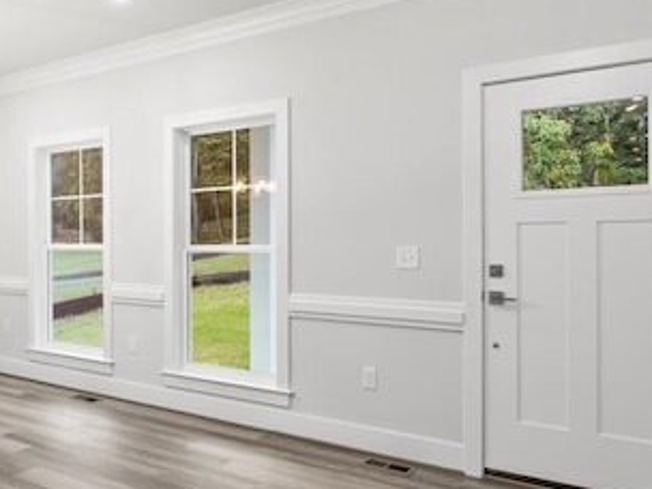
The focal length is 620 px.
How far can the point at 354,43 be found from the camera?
12.2ft

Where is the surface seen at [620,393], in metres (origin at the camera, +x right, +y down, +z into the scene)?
(1.33, 0.69, 3.17)

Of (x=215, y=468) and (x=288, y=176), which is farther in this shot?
(x=288, y=176)

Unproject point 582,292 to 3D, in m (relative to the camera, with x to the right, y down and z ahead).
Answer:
(1.19, 0.23, 3.24)

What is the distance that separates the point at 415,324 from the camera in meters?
3.58

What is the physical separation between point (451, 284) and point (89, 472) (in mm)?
2191

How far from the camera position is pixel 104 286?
15.4 ft

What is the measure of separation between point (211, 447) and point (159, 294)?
126cm

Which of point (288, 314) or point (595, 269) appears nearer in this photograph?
point (595, 269)

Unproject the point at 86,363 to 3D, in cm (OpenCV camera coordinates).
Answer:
(-195, 97, 477)

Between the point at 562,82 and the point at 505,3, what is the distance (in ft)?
1.69

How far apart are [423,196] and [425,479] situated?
4.91ft

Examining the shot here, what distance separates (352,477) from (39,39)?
12.1ft

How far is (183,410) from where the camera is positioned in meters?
4.31

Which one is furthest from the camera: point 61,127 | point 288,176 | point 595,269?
point 61,127

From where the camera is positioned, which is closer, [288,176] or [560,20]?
[560,20]

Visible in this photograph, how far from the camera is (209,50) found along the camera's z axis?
422 centimetres

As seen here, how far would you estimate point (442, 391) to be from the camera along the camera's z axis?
11.5 ft

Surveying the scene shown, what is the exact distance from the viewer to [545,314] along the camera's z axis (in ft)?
10.9

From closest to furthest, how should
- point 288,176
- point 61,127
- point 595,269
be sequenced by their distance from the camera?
point 595,269 < point 288,176 < point 61,127

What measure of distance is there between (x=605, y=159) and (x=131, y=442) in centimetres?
300

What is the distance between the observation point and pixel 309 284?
3.89m

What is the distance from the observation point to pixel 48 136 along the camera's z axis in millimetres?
4971
